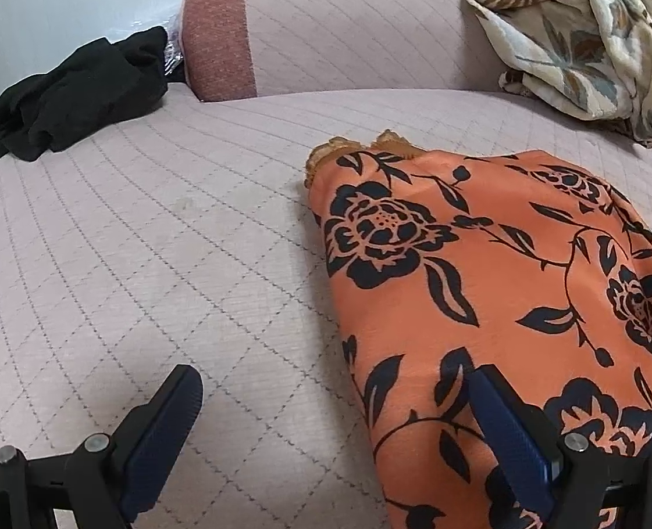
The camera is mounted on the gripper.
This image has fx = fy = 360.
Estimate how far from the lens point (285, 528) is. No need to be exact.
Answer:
12 cm.
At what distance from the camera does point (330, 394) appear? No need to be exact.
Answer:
17 cm.
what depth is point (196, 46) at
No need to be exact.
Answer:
41 cm.
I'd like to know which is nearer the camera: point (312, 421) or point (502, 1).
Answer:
Point (312, 421).
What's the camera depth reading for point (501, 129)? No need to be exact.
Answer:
36 cm.
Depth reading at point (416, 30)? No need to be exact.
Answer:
41 cm.
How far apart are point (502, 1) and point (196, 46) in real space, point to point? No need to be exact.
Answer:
44 cm.
